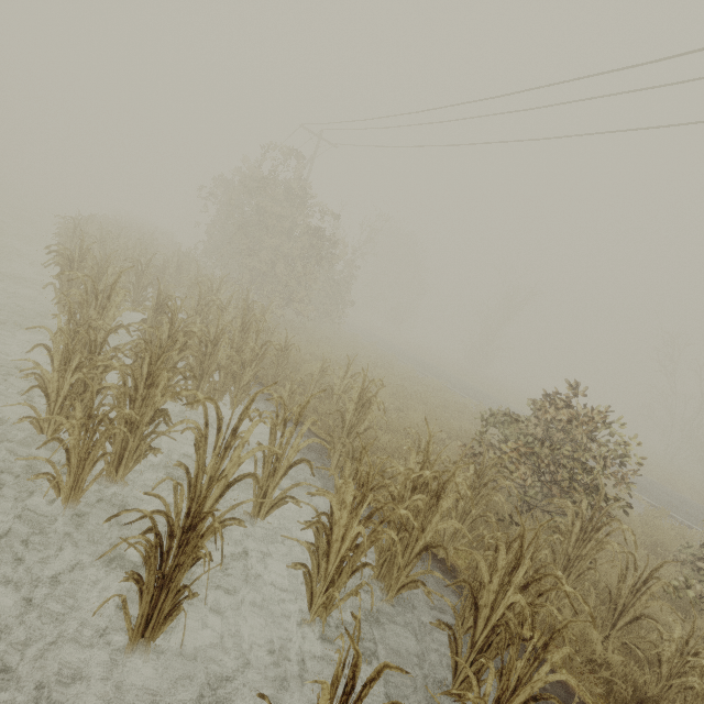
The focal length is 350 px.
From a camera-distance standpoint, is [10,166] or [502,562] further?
[10,166]

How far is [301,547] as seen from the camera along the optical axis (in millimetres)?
4270

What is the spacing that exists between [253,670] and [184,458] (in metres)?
2.94

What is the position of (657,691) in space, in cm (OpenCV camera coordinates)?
(313, 348, 361)

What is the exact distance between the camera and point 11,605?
8.57 feet

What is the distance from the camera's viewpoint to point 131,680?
2475mm

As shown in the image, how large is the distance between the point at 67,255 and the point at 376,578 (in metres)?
9.05

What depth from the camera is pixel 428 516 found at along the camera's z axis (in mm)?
3656

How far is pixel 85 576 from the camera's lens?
9.87 ft

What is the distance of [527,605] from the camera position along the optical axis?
112 inches

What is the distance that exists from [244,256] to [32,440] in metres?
13.9

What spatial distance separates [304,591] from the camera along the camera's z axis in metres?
3.71

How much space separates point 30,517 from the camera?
332cm

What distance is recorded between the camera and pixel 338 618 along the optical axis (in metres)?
3.56

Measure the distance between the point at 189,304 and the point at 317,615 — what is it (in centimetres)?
1137

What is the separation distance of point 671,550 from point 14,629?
1111cm

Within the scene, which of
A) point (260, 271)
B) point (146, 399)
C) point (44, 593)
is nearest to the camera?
point (44, 593)

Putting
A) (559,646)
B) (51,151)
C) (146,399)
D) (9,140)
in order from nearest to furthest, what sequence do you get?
(146,399) < (559,646) < (9,140) < (51,151)

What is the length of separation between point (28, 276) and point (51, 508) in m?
9.93

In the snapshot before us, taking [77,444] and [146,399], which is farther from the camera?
[146,399]

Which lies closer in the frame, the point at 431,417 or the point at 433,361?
the point at 431,417
